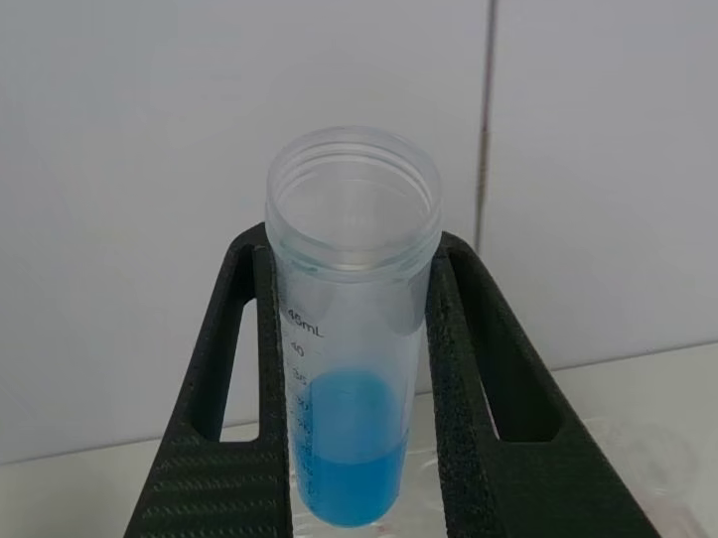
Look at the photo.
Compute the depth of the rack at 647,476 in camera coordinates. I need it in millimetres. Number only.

415

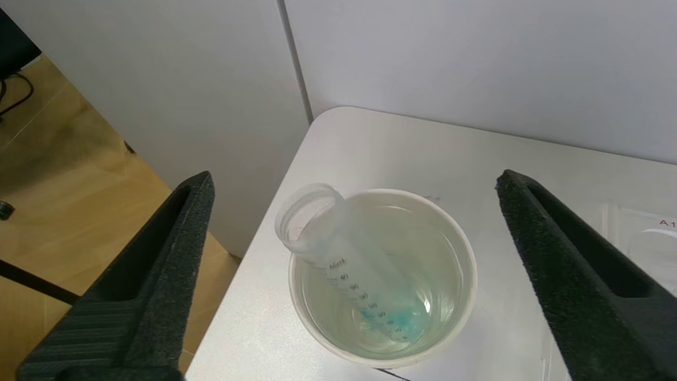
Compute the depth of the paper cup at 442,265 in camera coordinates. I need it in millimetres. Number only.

183

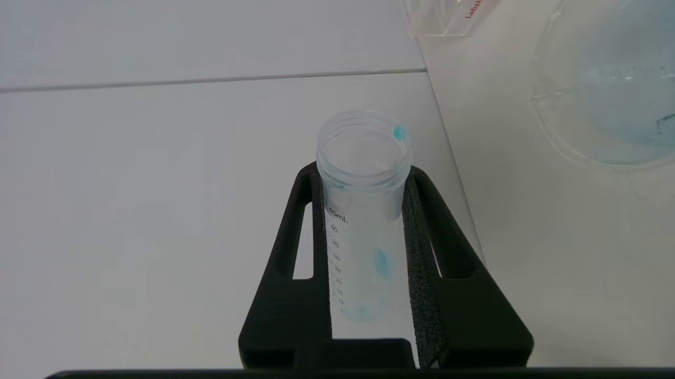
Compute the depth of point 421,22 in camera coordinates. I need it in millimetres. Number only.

325

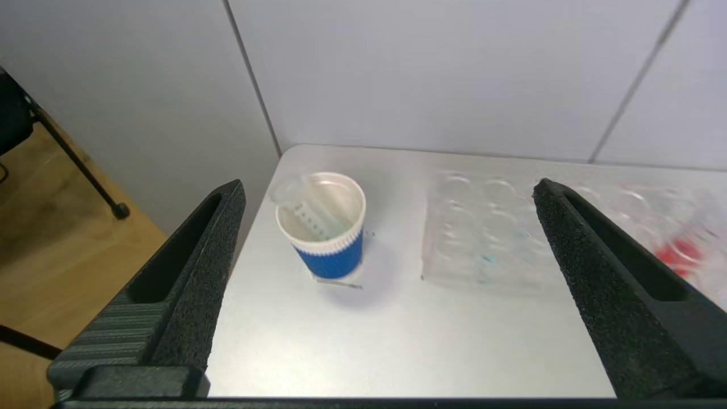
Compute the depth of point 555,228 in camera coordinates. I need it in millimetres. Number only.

111

